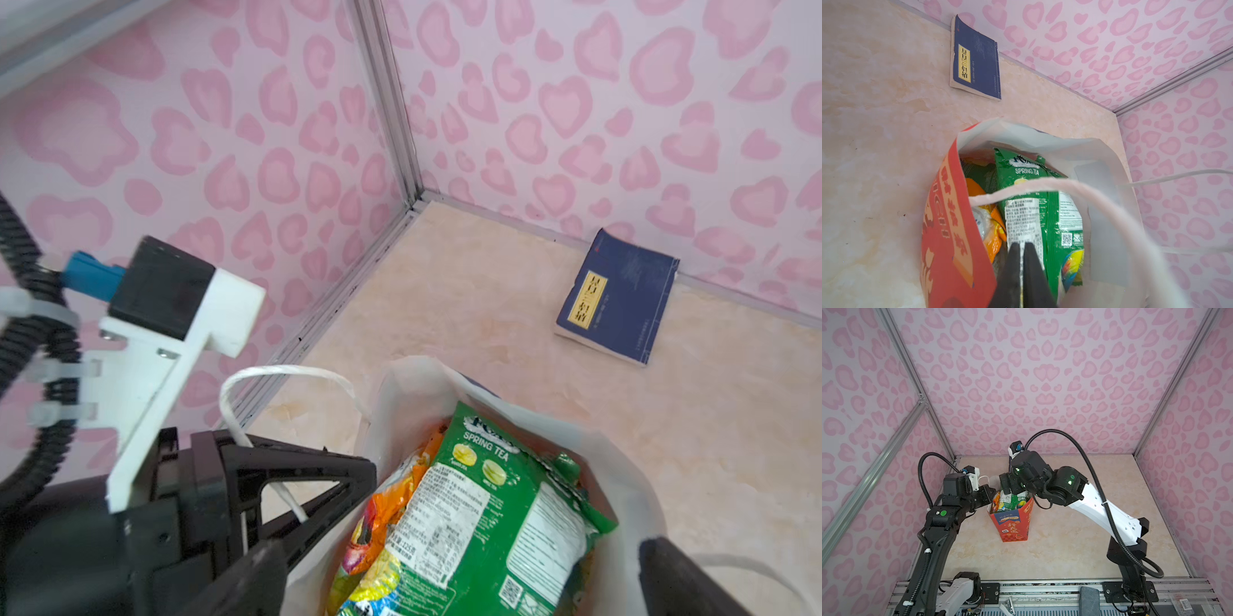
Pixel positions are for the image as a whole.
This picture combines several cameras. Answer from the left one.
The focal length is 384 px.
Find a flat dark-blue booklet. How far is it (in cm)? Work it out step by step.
Pixel: (617, 296)
Edge pixels: (574, 280), (663, 315)
Span in pixels = √((663 − 574)² + (315 − 280)²) = 96 px
True span ≈ 12.9 cm
Depth = focal length × true span ÷ span in pixels = 384 × 12.9 ÷ 96 = 51.6 cm
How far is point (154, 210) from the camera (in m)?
0.436
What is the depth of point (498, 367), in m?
0.540
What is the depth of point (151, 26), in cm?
37.6
